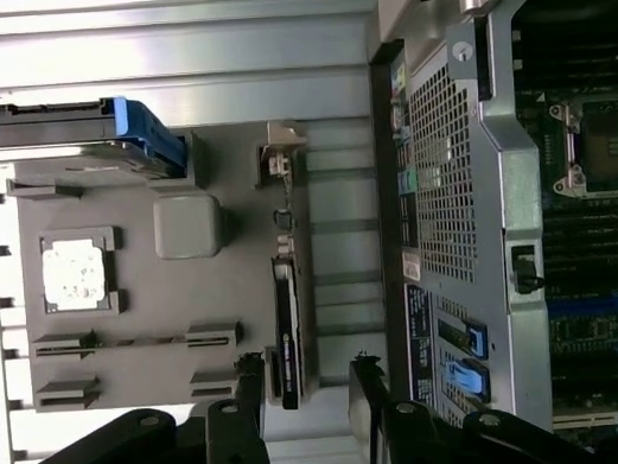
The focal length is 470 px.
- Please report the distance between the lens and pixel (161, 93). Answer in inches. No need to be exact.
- 14 in
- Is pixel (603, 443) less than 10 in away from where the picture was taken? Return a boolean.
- False
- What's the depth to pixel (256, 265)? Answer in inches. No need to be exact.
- 14 in
